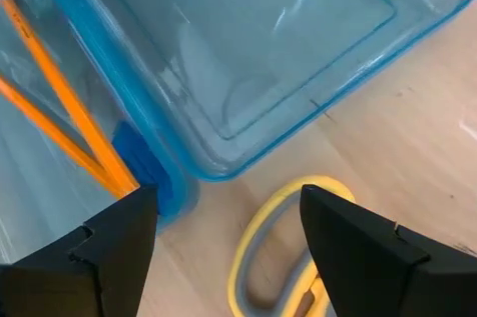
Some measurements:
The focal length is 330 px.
how far is the orange pencil at column 11, row 94 in front of gripper along the direction its pointing
(in centimetres) Roughly is fine. 10 cm
how about the orange pencil at column 11, row 94, up or down from the gripper axis in the gripper cam? Up
left or right for the orange pencil at column 11, row 94 Left
